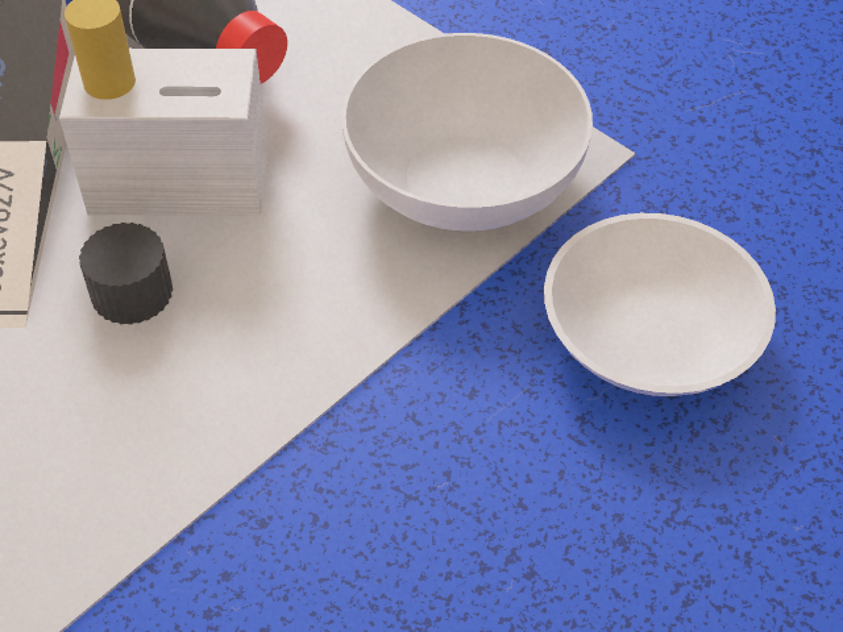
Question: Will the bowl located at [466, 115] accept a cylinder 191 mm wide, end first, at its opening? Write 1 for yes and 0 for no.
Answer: 0

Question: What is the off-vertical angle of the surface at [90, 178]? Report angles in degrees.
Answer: 0 deg

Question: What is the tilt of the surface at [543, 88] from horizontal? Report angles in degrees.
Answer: 66 deg

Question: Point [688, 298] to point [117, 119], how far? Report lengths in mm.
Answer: 235 mm

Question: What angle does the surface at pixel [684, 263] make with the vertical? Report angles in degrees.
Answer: 46 deg

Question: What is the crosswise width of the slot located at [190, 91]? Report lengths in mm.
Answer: 6 mm

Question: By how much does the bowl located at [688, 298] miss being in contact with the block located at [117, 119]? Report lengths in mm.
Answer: 126 mm

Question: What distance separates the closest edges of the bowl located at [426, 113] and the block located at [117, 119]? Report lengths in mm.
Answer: 35 mm

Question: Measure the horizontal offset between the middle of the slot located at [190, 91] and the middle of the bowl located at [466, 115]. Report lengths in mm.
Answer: 110 mm

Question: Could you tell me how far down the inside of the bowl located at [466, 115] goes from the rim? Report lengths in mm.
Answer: 36 mm

